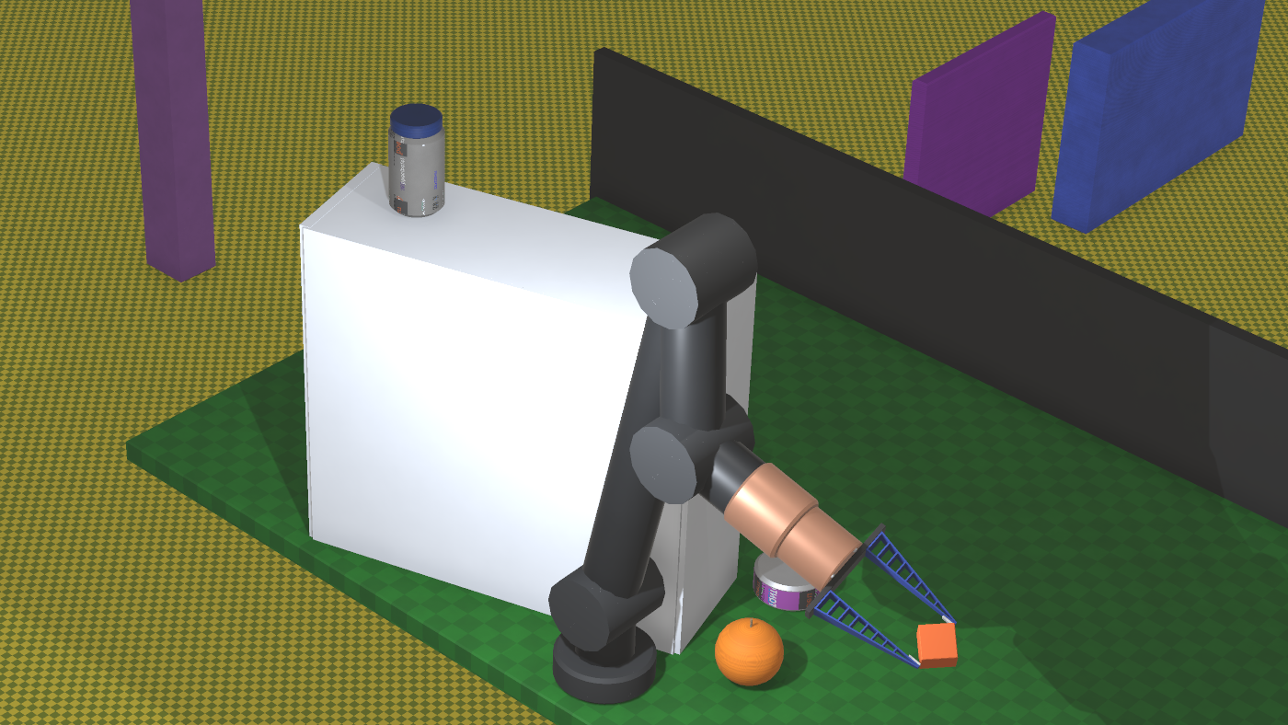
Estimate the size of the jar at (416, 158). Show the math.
Actual span ≈ 12.3 cm
Edge pixels: (416, 103), (416, 217)
Span in the image = 217 - 103 = 114 px
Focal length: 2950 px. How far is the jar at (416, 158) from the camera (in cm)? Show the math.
Distance = focal length · actual span / span in the image = 2950 · 12.3 / 114 = 318.3 cm
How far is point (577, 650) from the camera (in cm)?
317.9
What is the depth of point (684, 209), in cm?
397.2
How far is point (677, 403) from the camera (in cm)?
288.4
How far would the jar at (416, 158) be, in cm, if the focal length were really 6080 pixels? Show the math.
Distance = focal length · actual span / span in the image = 6080 · 12.3 / 114 = 656.0 cm
